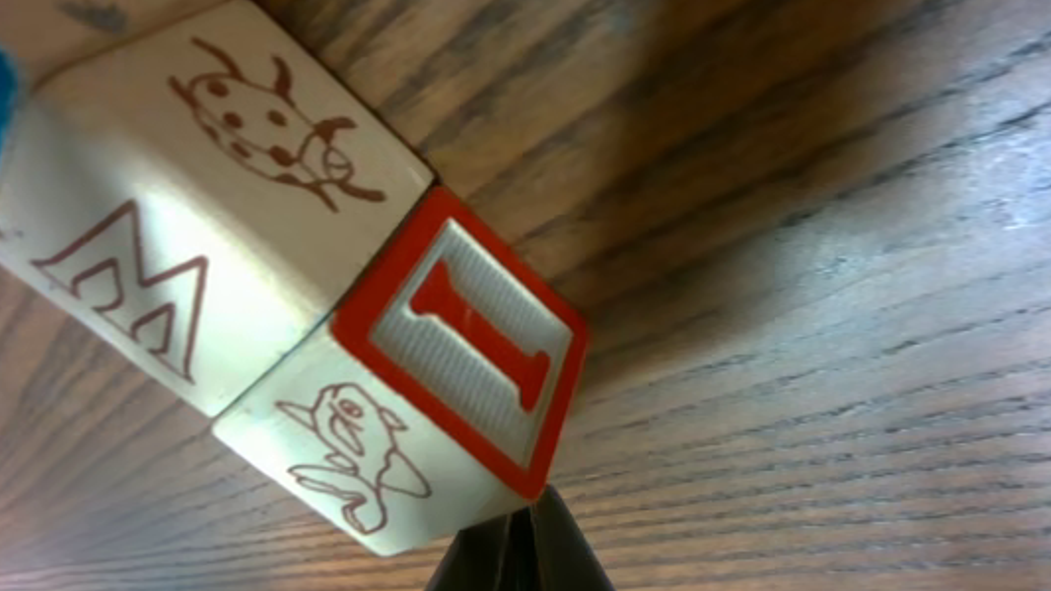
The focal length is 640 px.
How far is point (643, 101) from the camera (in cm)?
6.9
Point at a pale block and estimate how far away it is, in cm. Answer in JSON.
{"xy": [213, 188], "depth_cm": 5.9}
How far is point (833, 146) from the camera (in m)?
0.07
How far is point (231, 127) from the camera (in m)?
0.06
